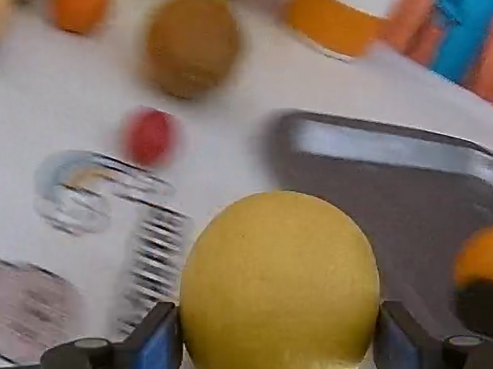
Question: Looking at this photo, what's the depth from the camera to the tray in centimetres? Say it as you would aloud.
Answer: Thirty-four centimetres.

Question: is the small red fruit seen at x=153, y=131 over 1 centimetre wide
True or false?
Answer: True.

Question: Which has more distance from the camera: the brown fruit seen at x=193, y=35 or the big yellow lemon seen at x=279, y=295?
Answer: The brown fruit.

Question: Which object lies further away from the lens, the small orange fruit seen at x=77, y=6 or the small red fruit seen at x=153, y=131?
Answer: The small orange fruit.

